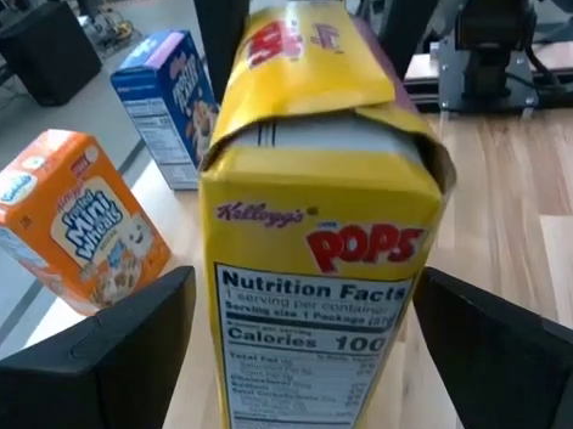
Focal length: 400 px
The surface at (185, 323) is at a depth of 10 centimeters.
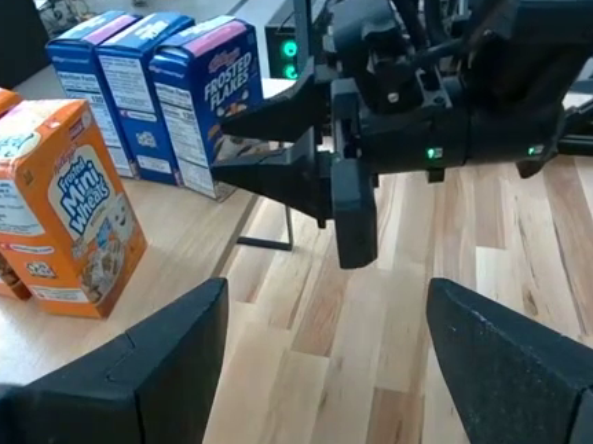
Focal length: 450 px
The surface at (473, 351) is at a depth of 8 centimeters.
